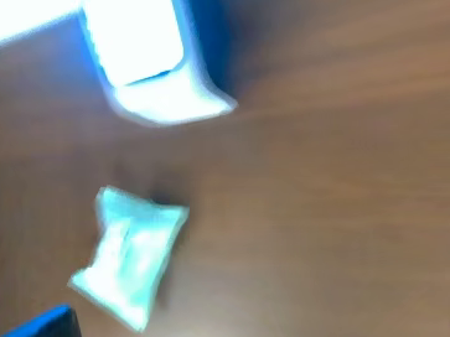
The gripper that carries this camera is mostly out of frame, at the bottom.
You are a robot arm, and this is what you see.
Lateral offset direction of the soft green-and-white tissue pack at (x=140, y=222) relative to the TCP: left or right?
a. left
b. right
a.
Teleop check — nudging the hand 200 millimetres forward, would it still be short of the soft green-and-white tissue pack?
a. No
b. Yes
b.
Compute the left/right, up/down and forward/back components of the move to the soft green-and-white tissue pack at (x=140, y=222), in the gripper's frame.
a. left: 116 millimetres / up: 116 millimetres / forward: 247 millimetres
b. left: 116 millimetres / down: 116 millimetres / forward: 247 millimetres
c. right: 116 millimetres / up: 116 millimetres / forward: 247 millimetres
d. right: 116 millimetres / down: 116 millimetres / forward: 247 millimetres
b.
